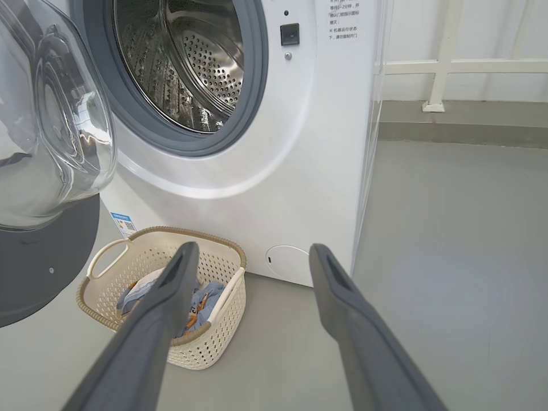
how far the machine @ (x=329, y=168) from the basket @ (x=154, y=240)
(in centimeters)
40.4 cm
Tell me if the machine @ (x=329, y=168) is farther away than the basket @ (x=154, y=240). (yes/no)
No
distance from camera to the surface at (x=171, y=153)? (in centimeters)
50.0 cm
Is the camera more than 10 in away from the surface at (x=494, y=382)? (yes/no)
Yes
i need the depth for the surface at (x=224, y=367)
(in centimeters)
47.4 cm
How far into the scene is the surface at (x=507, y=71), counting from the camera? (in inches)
36.4 in
